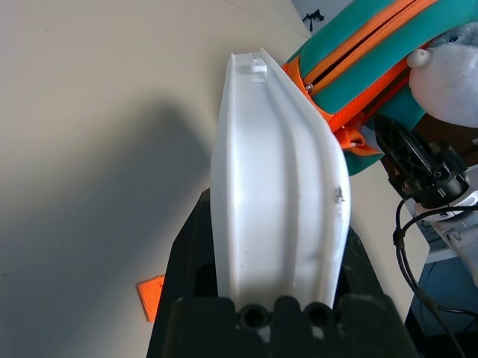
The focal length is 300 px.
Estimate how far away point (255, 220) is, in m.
0.071
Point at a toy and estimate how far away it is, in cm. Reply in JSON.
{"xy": [444, 74], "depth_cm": 23.9}
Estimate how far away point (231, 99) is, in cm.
9.2
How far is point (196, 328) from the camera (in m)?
0.059
